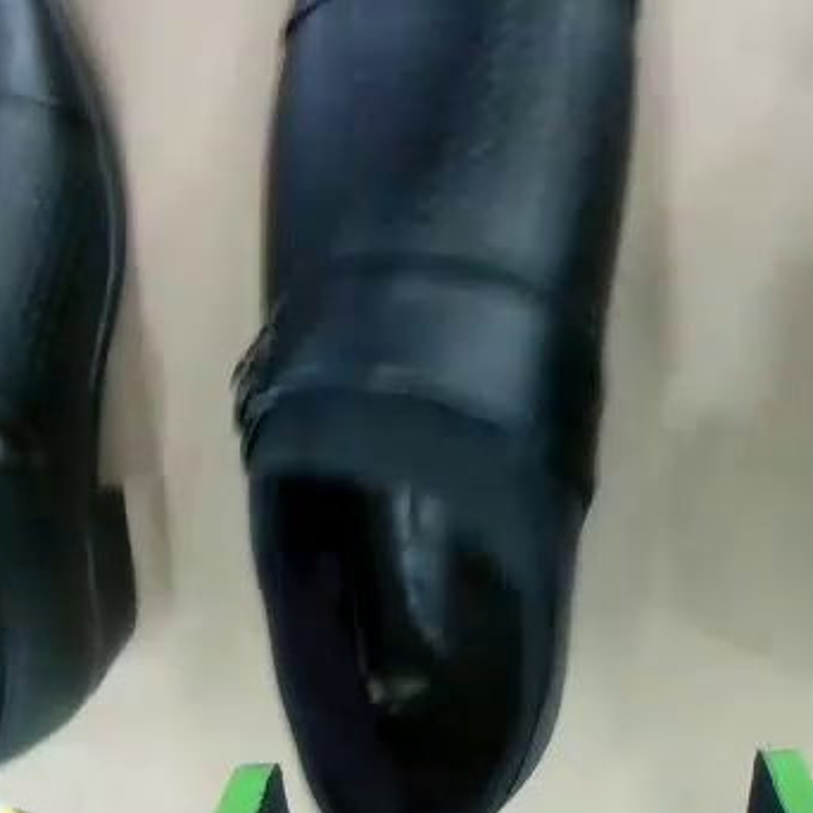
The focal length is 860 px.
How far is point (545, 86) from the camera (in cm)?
15.3
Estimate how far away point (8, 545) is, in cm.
21.1
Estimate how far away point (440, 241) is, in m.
0.147
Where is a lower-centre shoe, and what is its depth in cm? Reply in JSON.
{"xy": [419, 383], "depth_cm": 14.3}
